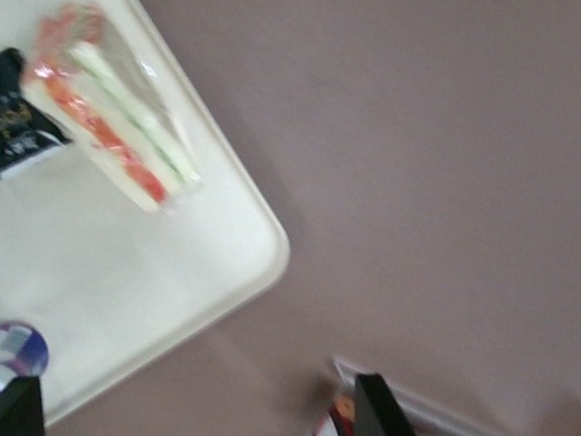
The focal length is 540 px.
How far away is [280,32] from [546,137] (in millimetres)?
229

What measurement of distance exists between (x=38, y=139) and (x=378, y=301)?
28.6 cm

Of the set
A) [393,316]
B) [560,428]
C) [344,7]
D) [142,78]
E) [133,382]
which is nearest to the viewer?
[142,78]

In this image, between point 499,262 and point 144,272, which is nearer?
point 144,272

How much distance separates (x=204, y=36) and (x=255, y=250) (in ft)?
0.54

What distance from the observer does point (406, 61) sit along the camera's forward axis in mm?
408

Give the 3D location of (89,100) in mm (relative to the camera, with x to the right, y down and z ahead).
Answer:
(-115, -67, 296)

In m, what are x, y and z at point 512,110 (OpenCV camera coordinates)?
(0.172, -0.084, 0.433)

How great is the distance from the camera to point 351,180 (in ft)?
1.38

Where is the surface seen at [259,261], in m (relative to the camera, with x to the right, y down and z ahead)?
(-0.024, 0.033, 0.418)

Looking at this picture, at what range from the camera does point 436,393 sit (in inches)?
18.75

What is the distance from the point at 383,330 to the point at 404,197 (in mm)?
112

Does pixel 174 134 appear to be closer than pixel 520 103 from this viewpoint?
Yes

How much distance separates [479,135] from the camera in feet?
1.42

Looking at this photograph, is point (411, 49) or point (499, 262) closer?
point (411, 49)

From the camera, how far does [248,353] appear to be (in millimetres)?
434

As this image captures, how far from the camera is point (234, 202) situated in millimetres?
404

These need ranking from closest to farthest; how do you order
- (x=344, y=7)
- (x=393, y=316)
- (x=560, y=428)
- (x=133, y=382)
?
(x=344, y=7) < (x=133, y=382) < (x=393, y=316) < (x=560, y=428)

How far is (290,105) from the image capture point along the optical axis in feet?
1.30

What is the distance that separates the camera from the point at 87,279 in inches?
15.52

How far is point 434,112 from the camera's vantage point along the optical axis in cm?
42.1

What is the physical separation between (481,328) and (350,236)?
14.3cm

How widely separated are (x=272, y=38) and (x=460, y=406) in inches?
13.65
